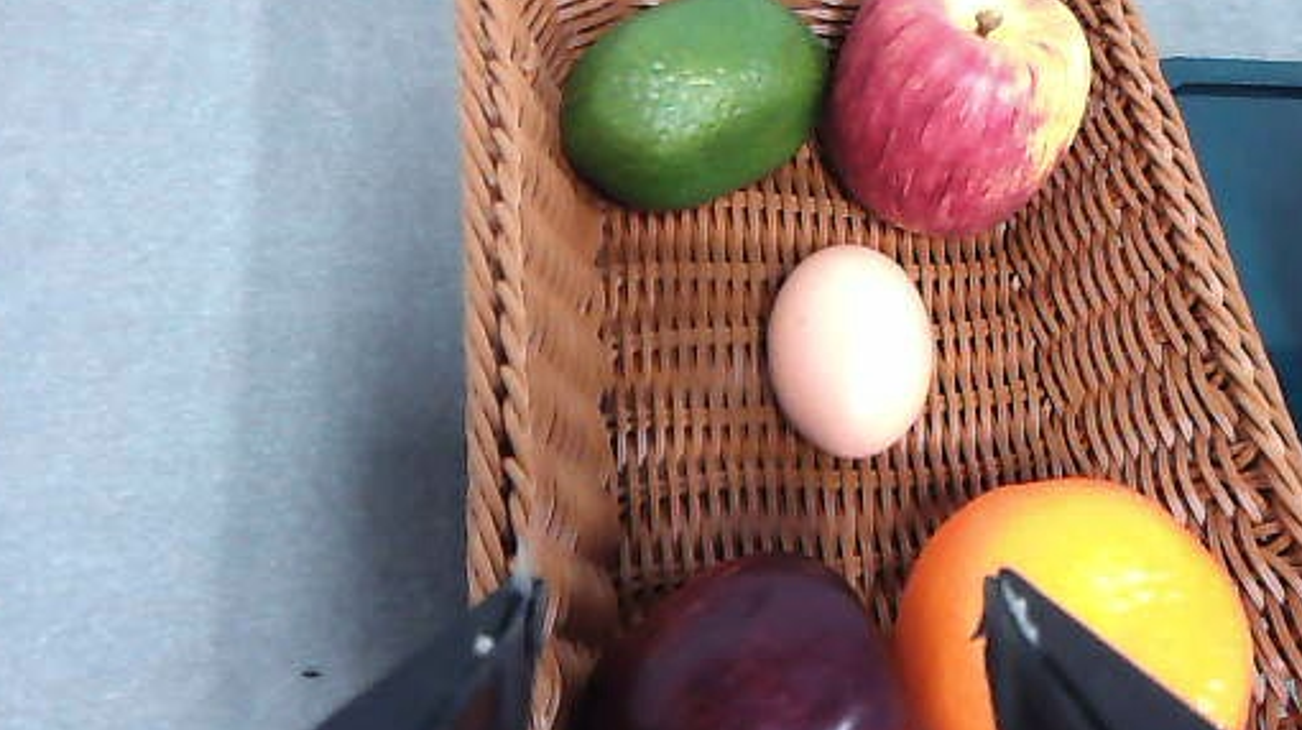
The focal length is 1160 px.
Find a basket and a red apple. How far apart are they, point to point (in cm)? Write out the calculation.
Basket: pixel (634, 460), depth ≈ 30.4 cm
Red apple: pixel (963, 70), depth ≈ 30.1 cm
Offset in the image plane ≈ 13.3 cm
Depth offset = 30.4 − 30.1 = 0.3 cm
Straight-line distance = √(offset in the image plane² + depth offset²) = √(13.3² + 0.3²) = 13.3 cm
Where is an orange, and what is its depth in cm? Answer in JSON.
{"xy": [1101, 547], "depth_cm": 25.3}
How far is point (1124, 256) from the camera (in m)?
0.328
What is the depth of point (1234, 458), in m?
0.291
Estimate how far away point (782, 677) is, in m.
0.225
